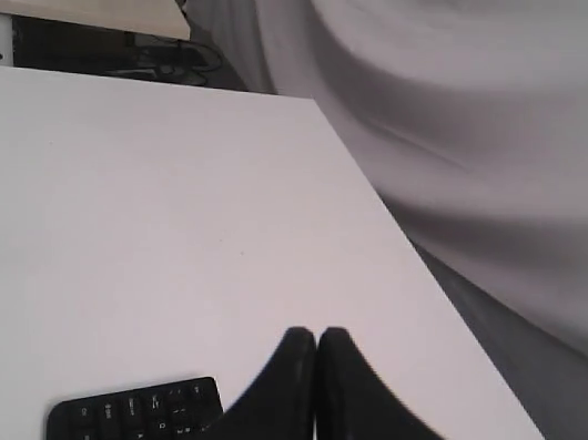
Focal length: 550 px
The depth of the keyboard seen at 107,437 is 45.1 cm.
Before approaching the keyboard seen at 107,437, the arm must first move 16.4 cm to the left and 23.3 cm down.
